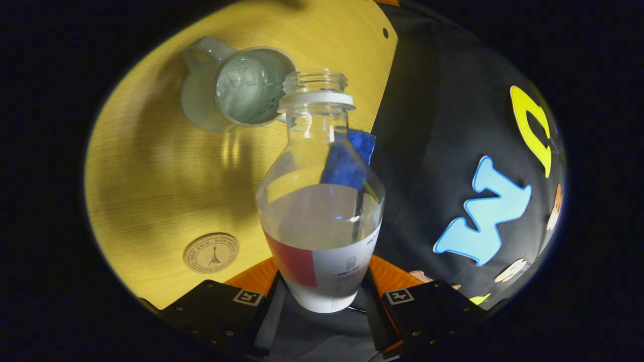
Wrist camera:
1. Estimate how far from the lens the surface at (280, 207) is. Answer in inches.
2.6
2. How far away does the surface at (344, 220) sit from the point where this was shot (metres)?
0.063
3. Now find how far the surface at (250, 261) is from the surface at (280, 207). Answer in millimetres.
299
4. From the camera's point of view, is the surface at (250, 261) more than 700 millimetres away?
no
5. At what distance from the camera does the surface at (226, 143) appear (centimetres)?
14.8
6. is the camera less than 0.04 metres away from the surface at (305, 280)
no
